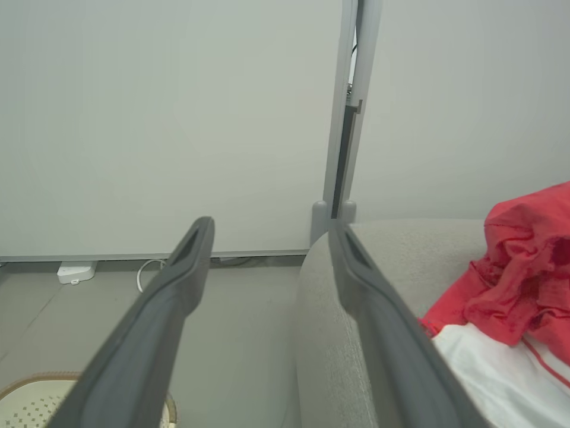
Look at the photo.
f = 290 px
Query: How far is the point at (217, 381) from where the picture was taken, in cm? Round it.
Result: 60 centimetres.
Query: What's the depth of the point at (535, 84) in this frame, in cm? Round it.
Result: 67 centimetres.
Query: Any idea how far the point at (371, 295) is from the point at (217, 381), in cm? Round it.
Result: 64 centimetres.
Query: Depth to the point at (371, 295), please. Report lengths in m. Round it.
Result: 0.08 metres.
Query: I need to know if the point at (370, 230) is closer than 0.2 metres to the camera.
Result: No.
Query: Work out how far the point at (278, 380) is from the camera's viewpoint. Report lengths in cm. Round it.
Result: 61 centimetres.
